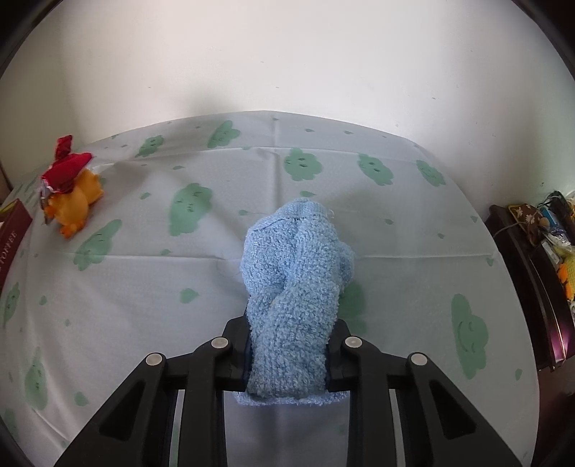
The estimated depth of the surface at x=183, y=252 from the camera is 0.157 m.
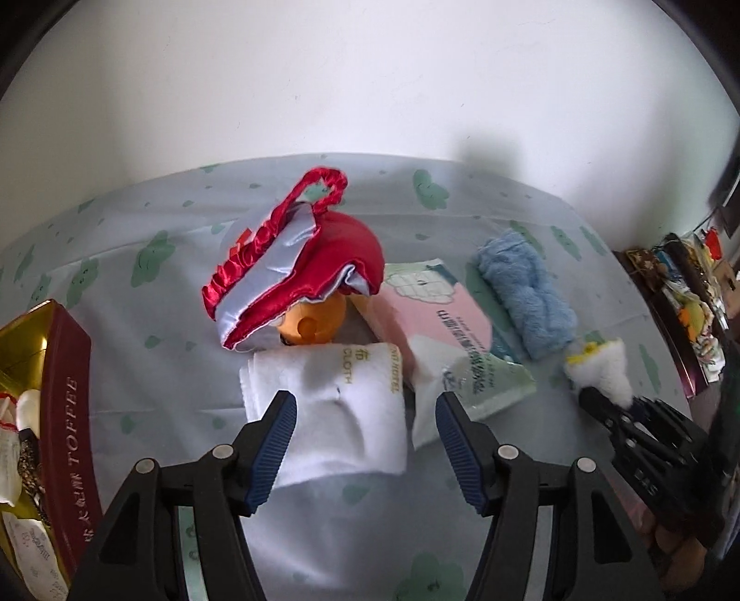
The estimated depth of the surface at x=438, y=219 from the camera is 0.280 m.
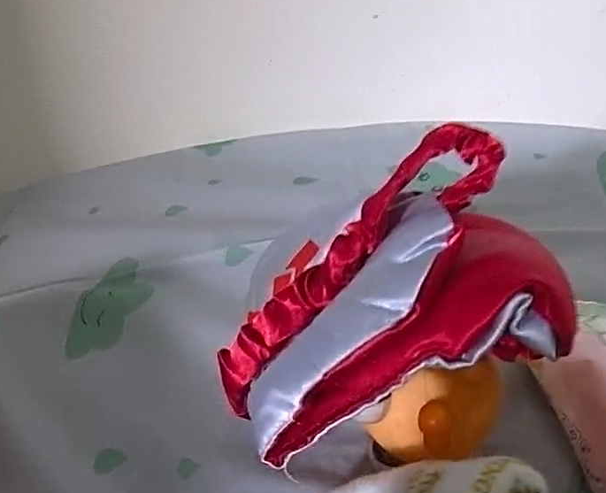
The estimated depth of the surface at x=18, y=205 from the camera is 0.372 m.
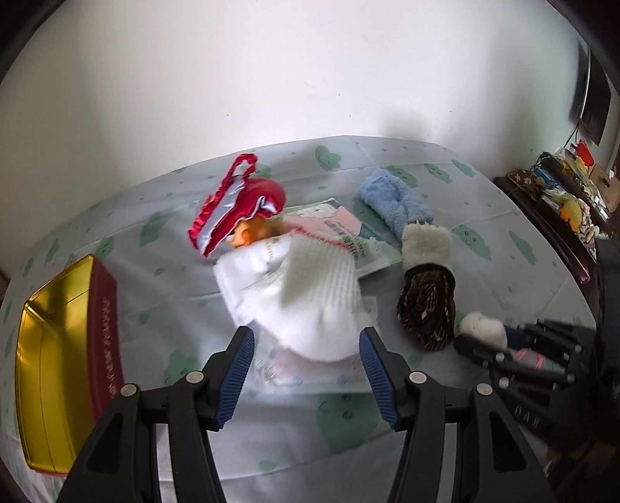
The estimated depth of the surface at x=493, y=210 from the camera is 0.310 m.
